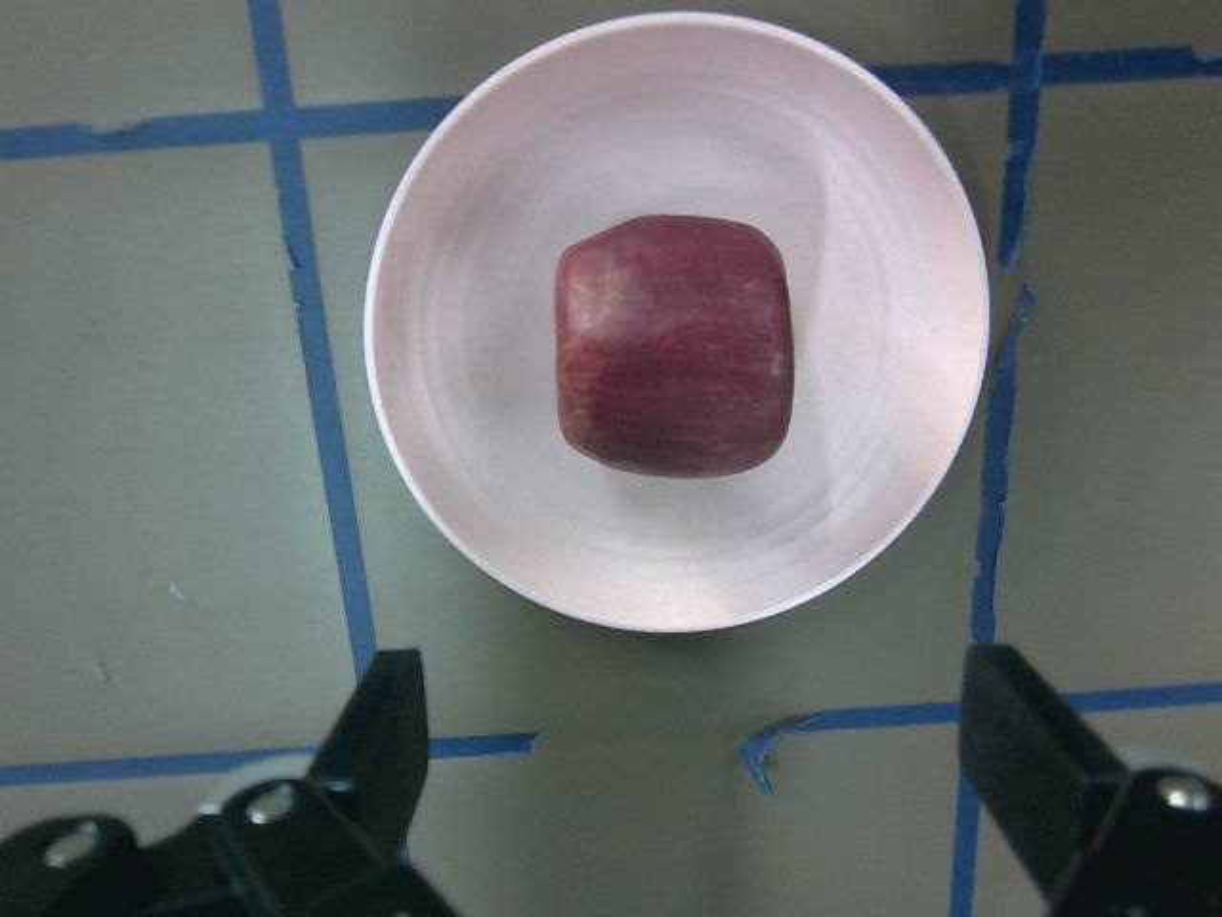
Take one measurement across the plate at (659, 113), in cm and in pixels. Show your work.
Physical size: about 19.3 cm
Edges: (365, 322), (986, 322)
Apparent size = 986 - 365 = 621 px
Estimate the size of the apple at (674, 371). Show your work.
Physical size: about 7.2 cm
Edges: (674, 214), (674, 476)
Apparent size = 476 - 214 = 262 px
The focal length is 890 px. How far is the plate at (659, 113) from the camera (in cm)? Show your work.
Depth = focal length * physical size / apparent size = 890 * 19.3 / 621 = 27.7 cm
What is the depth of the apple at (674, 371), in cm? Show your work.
Depth = focal length * physical size / apparent size = 890 * 7.2 / 262 = 24.5 cm
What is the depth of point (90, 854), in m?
0.09
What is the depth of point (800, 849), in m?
0.38
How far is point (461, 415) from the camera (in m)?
0.30
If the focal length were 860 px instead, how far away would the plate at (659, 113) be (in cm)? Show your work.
Depth = focal length * physical size / apparent size = 860 * 19.3 / 621 = 26.7 cm
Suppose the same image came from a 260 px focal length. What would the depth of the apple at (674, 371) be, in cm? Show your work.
Depth = focal length * physical size / apparent size = 260 * 7.2 / 262 = 7.1 cm
